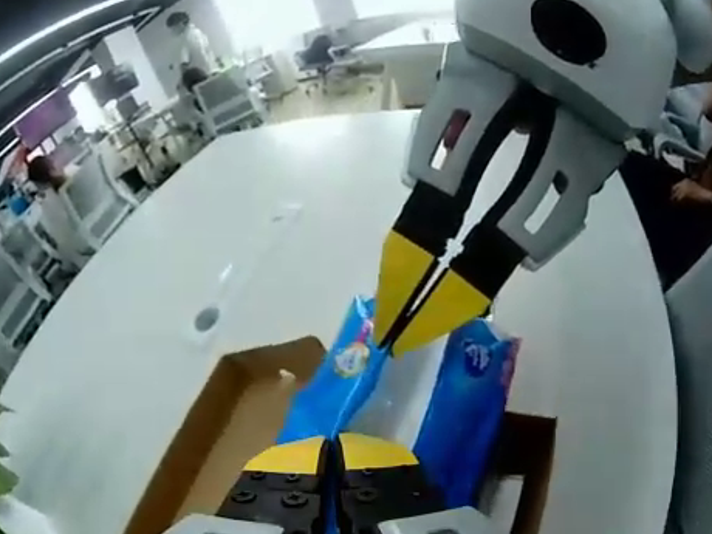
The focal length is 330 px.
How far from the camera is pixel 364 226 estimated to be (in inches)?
18.94

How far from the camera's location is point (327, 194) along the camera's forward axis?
22.36 inches

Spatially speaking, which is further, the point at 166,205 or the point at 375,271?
the point at 166,205

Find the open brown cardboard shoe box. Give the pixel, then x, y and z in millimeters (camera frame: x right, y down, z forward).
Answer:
(217, 429), at (-139, 165, 282)

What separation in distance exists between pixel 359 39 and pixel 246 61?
5.338ft

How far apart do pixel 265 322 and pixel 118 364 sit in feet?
0.868

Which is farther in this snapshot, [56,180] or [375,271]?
[56,180]

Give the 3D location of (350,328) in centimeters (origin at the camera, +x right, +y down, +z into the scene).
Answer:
(-0.2, 2.9, 15.4)

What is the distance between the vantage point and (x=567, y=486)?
189 millimetres

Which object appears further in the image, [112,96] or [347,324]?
[112,96]

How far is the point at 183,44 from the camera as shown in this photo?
7.854ft

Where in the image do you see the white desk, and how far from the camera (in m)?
(277, 243), 0.499 m

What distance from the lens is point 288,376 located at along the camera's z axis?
27.0cm

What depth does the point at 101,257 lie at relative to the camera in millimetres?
666

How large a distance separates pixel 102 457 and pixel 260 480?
0.417 meters

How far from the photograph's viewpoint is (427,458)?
0.360 ft

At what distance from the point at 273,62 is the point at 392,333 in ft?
16.477

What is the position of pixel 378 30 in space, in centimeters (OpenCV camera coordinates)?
(38.6, -315.2, 352.1)

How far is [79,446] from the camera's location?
0.959ft
